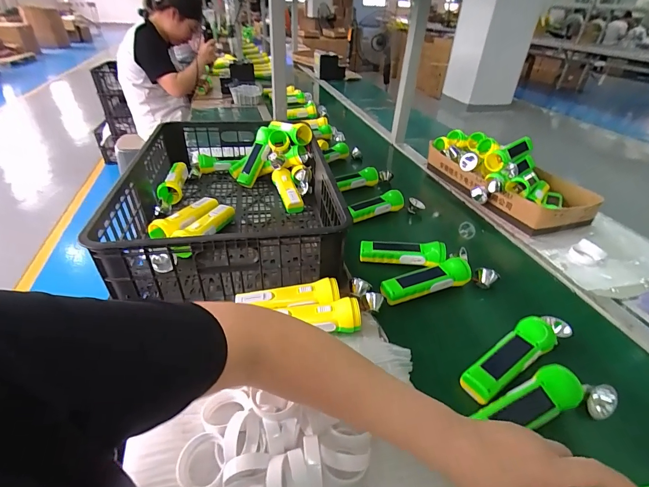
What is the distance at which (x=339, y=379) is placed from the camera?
30.7 cm

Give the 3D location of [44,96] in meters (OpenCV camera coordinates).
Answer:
(-1.667, -0.874, 2.027)

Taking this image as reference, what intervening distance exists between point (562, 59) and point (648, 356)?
2328 mm

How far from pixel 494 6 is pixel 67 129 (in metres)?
2.540

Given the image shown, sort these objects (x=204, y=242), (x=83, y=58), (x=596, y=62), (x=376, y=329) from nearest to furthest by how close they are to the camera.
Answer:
(x=204, y=242)
(x=376, y=329)
(x=83, y=58)
(x=596, y=62)

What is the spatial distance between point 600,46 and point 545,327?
8.011 feet

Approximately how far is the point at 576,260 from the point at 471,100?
2063mm

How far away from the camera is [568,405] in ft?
1.351

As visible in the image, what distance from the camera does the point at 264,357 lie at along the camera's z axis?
1.020ft

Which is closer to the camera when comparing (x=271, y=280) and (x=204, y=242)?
(x=204, y=242)

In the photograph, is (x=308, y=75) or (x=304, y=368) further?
(x=308, y=75)

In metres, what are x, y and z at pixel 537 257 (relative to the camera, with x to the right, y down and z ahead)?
(0.417, 0.028, 0.665)

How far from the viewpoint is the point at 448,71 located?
2.272 m

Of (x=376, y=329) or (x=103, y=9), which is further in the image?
(x=103, y=9)

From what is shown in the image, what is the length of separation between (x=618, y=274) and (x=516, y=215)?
19.7 centimetres

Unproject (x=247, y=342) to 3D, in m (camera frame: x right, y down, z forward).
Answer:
(-0.070, 0.091, 0.312)

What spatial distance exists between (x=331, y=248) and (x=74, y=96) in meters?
2.237

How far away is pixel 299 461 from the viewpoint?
1.101 ft

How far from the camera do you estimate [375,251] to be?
25.46 inches

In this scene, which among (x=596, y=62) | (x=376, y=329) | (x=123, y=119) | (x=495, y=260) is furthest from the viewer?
(x=596, y=62)

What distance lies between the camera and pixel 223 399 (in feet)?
1.350

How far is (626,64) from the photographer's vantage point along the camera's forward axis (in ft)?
6.783

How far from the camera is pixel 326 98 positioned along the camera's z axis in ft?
5.426
